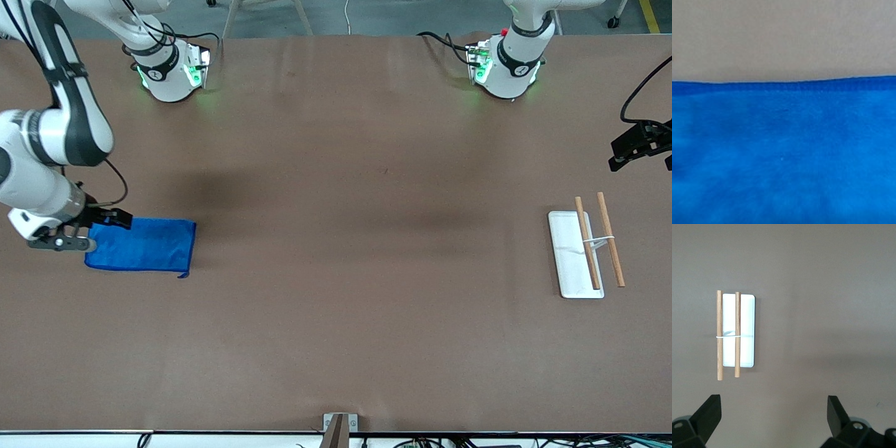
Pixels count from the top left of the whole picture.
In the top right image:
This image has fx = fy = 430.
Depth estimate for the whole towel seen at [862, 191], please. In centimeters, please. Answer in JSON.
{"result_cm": 25.6}
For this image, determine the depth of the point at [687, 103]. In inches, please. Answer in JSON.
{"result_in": 10.7}
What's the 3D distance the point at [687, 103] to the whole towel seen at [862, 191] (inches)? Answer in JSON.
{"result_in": 4.6}
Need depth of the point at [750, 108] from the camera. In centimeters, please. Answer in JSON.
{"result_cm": 26.5}
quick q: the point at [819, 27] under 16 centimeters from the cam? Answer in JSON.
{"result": false}
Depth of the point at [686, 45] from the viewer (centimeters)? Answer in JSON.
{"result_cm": 27.1}
